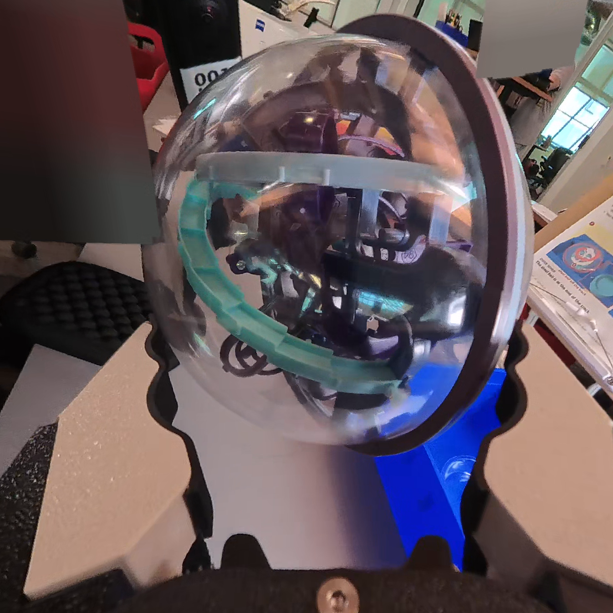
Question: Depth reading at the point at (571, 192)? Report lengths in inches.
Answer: around 179.4 in

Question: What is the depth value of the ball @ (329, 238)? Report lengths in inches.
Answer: around 4.3 in

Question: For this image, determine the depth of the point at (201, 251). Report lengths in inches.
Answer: around 4.7 in

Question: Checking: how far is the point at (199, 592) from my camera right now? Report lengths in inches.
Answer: around 1.9 in

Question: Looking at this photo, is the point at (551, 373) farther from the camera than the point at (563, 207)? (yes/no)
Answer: no

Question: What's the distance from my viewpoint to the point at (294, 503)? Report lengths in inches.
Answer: around 13.4 in

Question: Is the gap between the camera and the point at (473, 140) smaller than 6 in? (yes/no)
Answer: yes

